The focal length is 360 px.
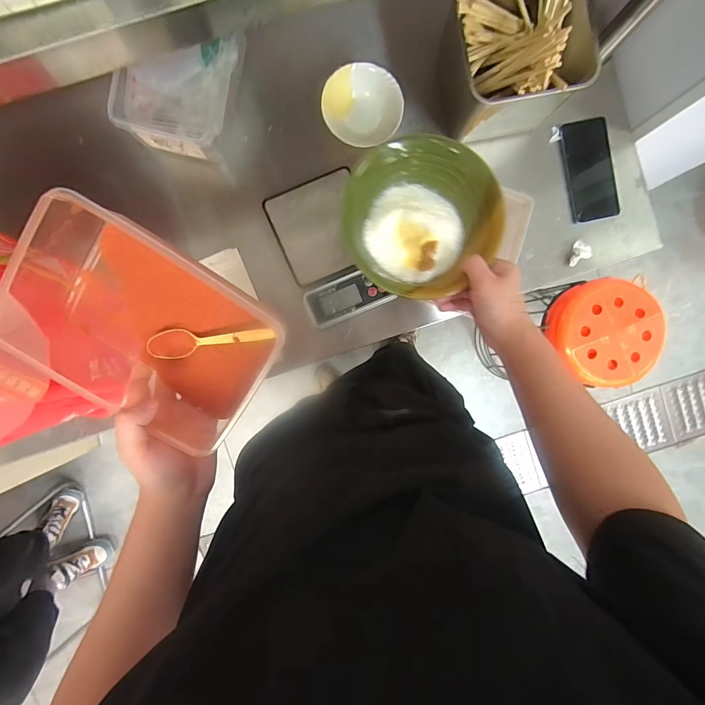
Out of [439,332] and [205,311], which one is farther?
[439,332]

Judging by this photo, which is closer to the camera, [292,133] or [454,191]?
[454,191]

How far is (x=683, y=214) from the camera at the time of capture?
148.2 centimetres

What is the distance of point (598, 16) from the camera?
2.011ft

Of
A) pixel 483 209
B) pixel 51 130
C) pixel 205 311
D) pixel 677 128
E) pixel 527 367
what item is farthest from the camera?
pixel 677 128

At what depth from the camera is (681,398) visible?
1540mm

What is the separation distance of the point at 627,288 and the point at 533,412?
2.564 feet

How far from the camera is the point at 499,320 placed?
0.422 m

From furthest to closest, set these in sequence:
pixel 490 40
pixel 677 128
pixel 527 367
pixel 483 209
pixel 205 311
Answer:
1. pixel 677 128
2. pixel 490 40
3. pixel 483 209
4. pixel 527 367
5. pixel 205 311

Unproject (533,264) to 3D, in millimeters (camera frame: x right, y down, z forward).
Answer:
(318, -155, 638)

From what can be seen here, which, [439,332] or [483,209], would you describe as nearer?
[483,209]

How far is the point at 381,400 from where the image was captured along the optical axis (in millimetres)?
450

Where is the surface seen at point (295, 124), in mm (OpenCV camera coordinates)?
(-95, -378, 603)

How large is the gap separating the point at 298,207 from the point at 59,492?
61.33 inches

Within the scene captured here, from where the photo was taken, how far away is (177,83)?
526 millimetres

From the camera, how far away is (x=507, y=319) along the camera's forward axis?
420mm

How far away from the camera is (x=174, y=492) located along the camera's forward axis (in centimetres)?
33.7

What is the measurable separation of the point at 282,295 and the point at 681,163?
146.0 cm

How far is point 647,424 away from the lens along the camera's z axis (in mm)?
1535

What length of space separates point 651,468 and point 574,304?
724 millimetres

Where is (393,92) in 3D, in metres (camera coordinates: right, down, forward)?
(0.063, -0.403, 0.564)

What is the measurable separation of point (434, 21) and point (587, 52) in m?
0.230

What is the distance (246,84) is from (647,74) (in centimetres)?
64.2
